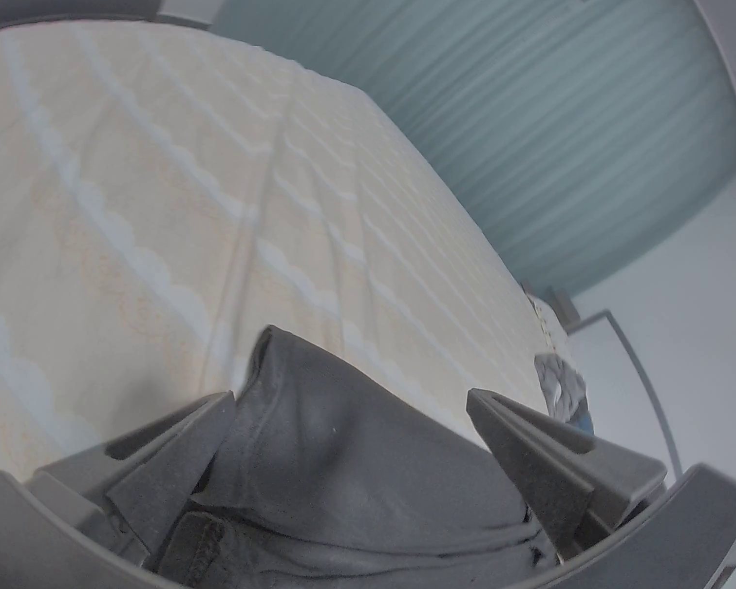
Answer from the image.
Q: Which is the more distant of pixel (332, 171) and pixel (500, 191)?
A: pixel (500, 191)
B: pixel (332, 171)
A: A: pixel (500, 191)
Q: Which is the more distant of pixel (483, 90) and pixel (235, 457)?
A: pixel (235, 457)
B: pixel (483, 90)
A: B: pixel (483, 90)
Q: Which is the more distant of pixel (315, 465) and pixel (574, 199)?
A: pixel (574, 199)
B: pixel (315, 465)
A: A: pixel (574, 199)
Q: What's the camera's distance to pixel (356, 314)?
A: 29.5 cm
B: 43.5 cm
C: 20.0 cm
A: C: 20.0 cm
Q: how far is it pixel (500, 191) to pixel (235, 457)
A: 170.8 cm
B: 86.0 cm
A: A: 170.8 cm
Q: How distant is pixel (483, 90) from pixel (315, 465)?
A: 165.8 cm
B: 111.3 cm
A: A: 165.8 cm
